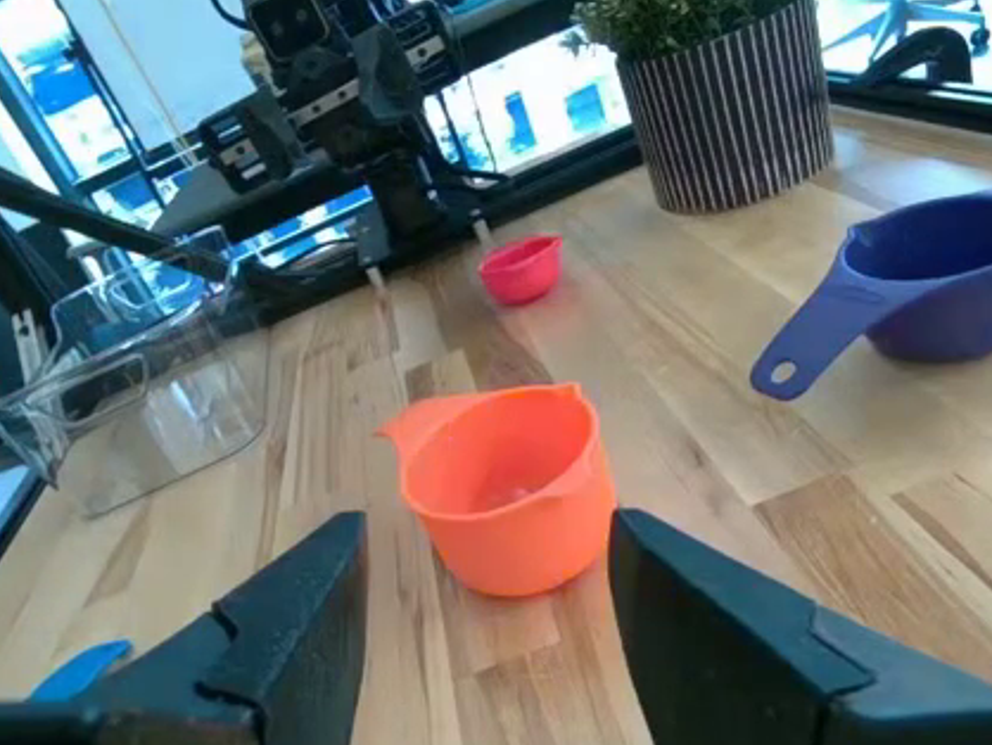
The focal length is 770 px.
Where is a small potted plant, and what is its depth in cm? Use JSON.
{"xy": [713, 41], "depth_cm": 48.6}
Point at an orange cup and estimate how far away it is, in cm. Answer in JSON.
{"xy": [501, 480], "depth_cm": 35.9}
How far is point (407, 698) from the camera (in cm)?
29.5
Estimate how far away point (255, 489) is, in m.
0.48
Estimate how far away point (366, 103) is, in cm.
46.9
